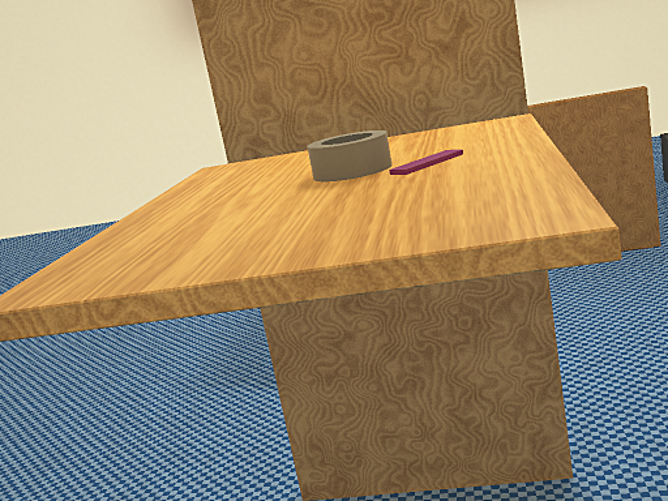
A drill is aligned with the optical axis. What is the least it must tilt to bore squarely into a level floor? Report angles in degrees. 75
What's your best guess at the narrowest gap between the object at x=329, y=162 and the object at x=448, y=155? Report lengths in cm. 3
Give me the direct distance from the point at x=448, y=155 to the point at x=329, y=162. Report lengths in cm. 16
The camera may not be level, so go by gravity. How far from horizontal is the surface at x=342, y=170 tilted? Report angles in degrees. 90
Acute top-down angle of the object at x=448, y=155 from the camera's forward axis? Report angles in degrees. 52
